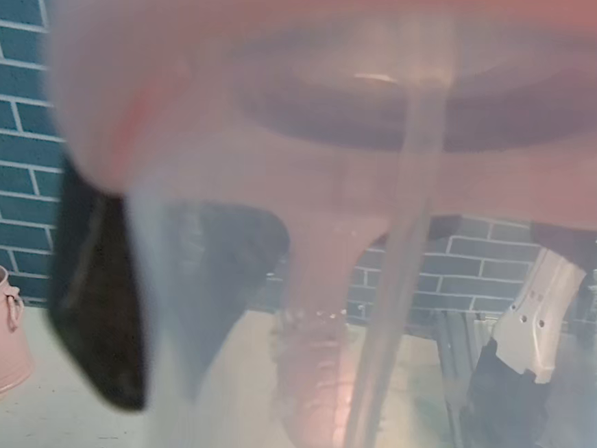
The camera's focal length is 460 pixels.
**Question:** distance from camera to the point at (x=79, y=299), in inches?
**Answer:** 2.9 inches

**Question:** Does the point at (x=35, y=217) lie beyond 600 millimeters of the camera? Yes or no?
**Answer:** Yes

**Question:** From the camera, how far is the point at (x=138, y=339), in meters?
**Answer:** 0.076 meters

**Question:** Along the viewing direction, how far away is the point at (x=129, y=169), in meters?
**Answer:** 0.077 meters

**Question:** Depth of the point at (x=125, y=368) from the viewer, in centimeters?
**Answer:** 7.9 centimeters

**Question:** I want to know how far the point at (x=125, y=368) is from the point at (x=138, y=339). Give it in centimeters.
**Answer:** 0.6 centimeters

